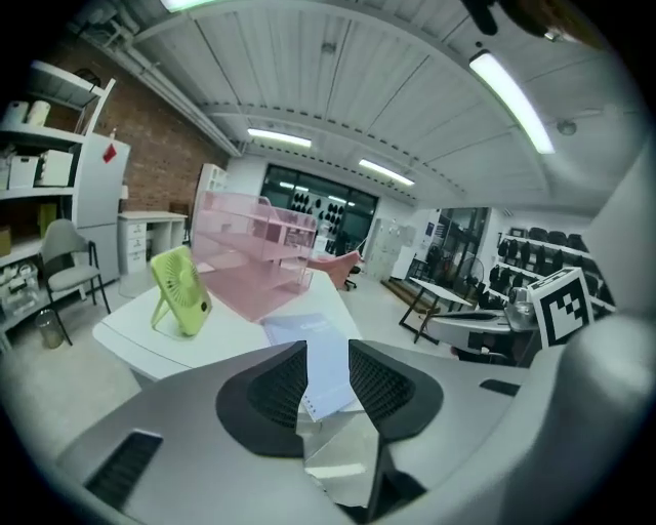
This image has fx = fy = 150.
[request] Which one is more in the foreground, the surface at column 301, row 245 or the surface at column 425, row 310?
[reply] The surface at column 301, row 245 is nearer.
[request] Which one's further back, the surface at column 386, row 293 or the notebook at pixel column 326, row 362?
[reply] It would be the surface at column 386, row 293.
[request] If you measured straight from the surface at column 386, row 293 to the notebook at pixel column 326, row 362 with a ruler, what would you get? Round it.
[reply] Best guess: 12 feet.
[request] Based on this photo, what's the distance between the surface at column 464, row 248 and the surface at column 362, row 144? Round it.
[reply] Approximately 20 feet.
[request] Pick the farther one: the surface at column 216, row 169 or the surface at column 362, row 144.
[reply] The more distant is the surface at column 216, row 169.
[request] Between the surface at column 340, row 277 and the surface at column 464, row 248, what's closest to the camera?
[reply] The surface at column 340, row 277 is nearer.
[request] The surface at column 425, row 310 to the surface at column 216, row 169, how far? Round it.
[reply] Around 19 feet.
